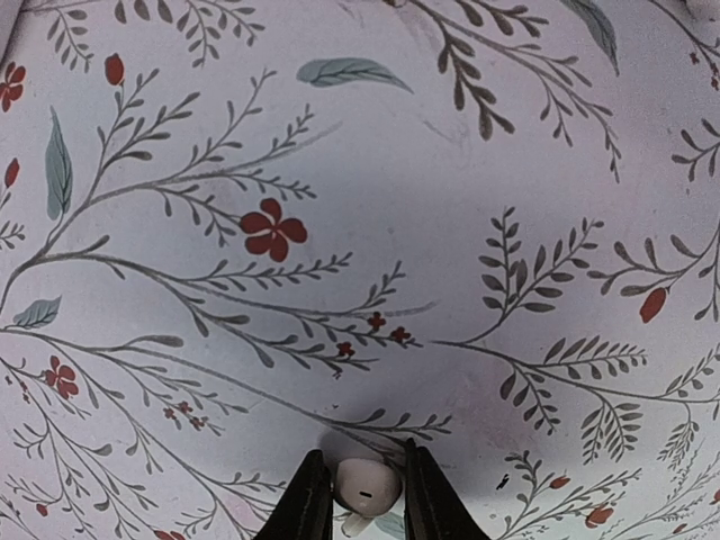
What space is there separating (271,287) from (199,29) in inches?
2.57

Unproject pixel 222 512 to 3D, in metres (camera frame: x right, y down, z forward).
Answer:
(-0.044, 0.078, 0.099)

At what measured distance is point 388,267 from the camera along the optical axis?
0.08 meters

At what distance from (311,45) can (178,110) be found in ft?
0.11

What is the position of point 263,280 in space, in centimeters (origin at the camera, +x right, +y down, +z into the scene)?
(-2.2, 0.3, 8.5)

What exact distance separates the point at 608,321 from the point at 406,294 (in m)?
0.06

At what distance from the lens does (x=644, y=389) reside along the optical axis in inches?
3.50

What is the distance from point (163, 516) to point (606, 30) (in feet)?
0.66

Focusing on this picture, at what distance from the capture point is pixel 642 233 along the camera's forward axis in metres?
0.08

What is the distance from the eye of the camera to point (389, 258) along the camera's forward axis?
0.08m

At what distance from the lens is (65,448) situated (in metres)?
0.10

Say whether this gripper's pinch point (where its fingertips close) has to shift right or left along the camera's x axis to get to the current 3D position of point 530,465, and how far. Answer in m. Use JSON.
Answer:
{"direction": "right", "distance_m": 0.047}

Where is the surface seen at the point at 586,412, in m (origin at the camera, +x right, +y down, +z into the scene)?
(0.064, 0.041, 0.090)

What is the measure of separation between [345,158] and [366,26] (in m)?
0.03

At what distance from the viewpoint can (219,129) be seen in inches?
3.12

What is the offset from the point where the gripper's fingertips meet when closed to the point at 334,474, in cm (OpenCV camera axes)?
(-0.9, 0.4, 0.1)

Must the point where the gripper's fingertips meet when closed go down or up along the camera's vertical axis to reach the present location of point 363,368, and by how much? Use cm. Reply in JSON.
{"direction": "up", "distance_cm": 2.8}

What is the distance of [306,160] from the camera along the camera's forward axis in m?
0.08

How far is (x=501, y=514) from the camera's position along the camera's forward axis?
0.319 feet

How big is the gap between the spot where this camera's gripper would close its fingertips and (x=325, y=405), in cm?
2.1

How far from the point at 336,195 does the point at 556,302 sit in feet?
0.19

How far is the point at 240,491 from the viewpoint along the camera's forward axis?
0.10 m
